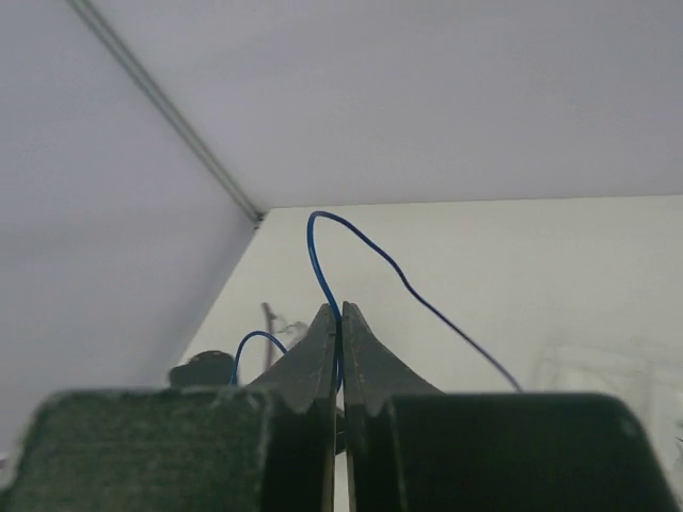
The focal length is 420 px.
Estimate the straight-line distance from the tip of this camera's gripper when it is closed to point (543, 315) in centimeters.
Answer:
56.1

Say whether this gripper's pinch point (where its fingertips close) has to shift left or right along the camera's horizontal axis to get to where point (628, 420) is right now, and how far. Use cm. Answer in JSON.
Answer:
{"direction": "right", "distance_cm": 2.4}

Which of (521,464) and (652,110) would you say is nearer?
(521,464)

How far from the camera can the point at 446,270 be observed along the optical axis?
2.444ft

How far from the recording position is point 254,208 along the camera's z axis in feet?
3.71

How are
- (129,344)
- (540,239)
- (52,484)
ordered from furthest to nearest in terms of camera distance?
(129,344) → (540,239) → (52,484)

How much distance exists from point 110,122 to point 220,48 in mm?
272

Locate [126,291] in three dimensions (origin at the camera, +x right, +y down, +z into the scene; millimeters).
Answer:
(-451, 62, 863)

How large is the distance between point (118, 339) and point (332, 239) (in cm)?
49.4

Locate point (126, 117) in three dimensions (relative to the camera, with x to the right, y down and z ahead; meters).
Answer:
(-0.440, -0.293, 0.839)

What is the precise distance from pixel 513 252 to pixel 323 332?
66.7 centimetres

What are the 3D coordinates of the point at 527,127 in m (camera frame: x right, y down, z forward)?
(0.292, -0.212, 0.654)

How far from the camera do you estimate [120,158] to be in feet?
2.74

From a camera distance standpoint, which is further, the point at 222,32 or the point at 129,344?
the point at 129,344

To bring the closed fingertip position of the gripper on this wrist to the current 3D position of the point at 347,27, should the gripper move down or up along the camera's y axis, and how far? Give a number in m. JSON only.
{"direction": "up", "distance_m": 0.373}

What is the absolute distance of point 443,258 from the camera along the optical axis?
763mm

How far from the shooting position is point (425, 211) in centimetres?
85.9

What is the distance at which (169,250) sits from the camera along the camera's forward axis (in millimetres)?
941

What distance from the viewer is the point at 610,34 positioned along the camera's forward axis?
51.2 centimetres

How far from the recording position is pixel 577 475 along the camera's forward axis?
2.9 centimetres

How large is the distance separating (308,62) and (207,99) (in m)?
0.27

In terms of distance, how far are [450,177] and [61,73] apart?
733 mm

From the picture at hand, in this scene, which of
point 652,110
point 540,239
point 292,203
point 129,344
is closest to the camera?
point 652,110

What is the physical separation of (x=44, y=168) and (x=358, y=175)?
580 mm

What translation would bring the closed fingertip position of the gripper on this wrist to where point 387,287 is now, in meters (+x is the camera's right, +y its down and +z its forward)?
(0.085, 0.030, 0.625)

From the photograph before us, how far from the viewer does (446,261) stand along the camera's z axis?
755 mm

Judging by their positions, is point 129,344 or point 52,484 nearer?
point 52,484
